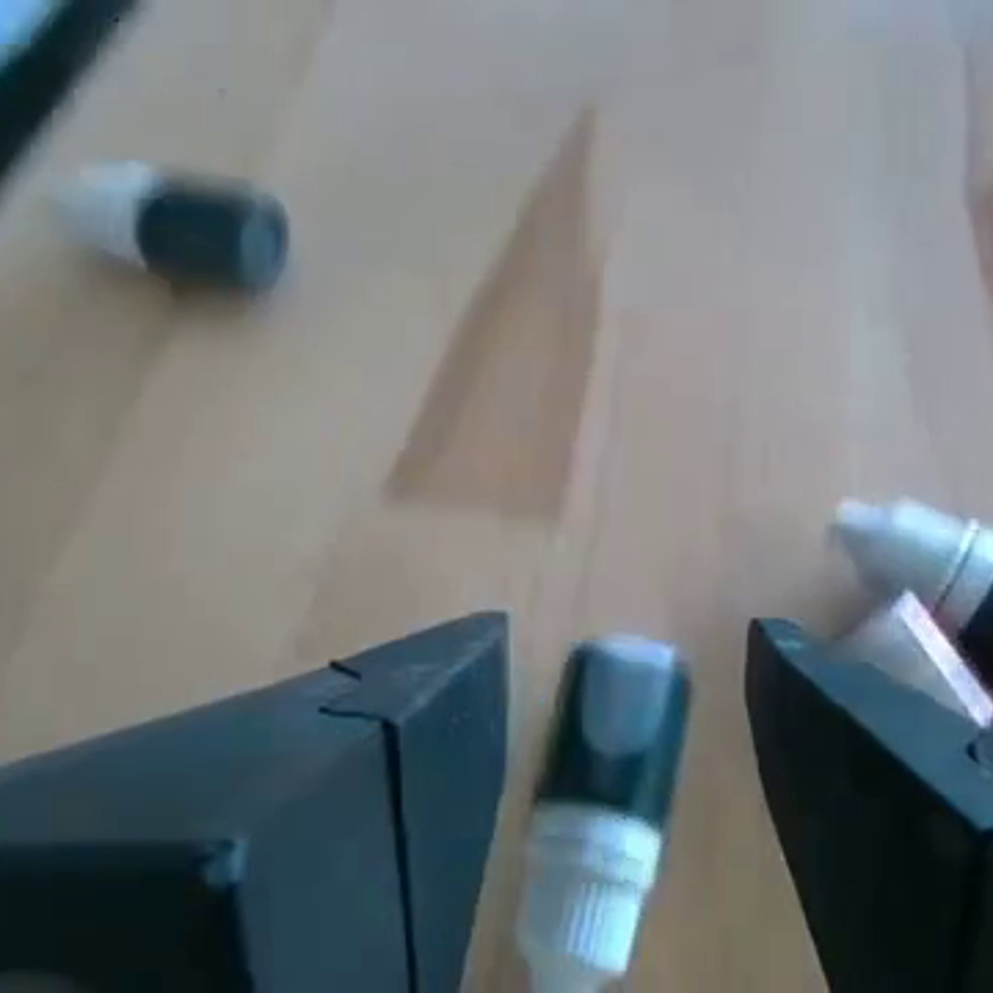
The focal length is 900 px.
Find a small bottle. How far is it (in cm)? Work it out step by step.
Pixel: (597, 839)
Opposite edges: (537, 804), (664, 829)
Span in pixels = √((664 − 537)² + (829 − 804)²) = 129 px
True span ≈ 1.7 cm
Distance from the camera = focal length × true span ÷ span in pixels = 900 × 1.7 ÷ 129 = 11.9 cm
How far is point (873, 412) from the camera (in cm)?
17.5
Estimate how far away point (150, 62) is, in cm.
22.6
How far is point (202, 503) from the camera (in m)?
0.159
